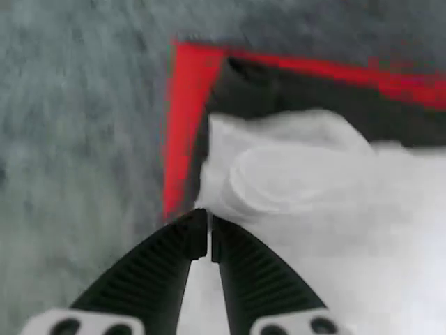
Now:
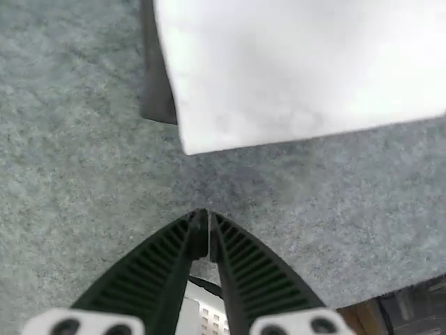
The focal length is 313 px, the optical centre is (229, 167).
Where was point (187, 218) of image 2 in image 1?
on the gripper
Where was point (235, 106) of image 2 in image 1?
out of view
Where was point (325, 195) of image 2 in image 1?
out of view
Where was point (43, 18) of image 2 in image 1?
[41, 216]
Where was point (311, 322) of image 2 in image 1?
on the gripper
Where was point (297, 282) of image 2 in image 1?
on the gripper
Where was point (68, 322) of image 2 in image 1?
on the gripper
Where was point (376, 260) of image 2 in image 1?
out of view
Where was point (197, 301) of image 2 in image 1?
out of view
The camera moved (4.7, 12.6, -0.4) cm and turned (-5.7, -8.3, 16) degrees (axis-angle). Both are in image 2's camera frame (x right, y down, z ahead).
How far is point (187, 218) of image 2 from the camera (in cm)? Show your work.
Match in image 1: it moves with the camera, so can't triangulate
Depth ≈ 12.6 cm
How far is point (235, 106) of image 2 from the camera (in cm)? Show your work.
Match in image 1: out of view, so can't triangulate
Depth ≈ 16.3 cm
